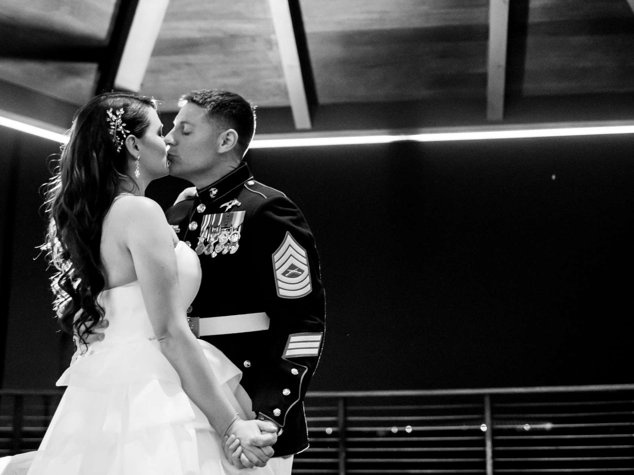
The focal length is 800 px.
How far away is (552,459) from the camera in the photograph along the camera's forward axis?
4990mm

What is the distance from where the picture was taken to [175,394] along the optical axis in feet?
5.71

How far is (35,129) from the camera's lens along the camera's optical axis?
561cm

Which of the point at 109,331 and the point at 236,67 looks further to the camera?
the point at 236,67

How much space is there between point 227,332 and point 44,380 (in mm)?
4773

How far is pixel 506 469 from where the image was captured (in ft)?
19.2

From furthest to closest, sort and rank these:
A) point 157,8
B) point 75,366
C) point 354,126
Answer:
point 354,126 → point 157,8 → point 75,366

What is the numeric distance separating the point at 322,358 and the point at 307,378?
4.59 metres

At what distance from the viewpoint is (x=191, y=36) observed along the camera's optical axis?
17.7 feet

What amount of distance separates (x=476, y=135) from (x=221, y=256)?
13.6ft

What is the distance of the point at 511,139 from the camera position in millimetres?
6684

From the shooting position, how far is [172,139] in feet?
7.62

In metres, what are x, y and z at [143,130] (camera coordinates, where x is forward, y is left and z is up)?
(1.98, 0.43, 0.26)

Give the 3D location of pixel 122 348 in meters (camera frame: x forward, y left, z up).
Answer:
(1.80, 0.43, -0.25)

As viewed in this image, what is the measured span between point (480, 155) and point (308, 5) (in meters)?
2.22

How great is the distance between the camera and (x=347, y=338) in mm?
6575

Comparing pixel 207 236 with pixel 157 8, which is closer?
pixel 207 236

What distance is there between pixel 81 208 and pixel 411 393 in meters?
3.62

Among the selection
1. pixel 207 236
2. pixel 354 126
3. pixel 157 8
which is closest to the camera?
pixel 207 236

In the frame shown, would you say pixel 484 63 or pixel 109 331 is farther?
pixel 484 63

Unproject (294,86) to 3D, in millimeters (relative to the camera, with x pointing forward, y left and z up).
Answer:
(5569, 160, 1055)

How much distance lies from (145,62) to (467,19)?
7.05 feet

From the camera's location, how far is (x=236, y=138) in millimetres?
2351
